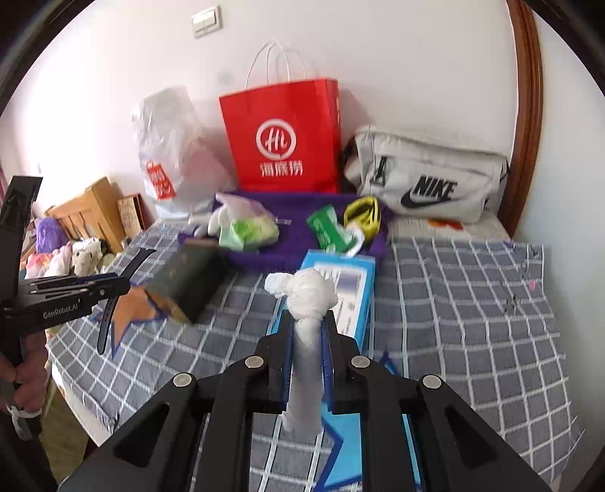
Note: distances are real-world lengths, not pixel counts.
Query: How far from the point at <340, 389> is the point at <311, 311>?
Result: approximately 0.053 m
Query: Say the depth of the point at <218, 439>.
Result: approximately 0.041 m
Query: More than 0.65 m between the camera and the point at <340, 148>? Reply YES or NO.
Result: NO
Query: Estimate the camera's range to the point at <284, 332>.
Result: approximately 0.098 m
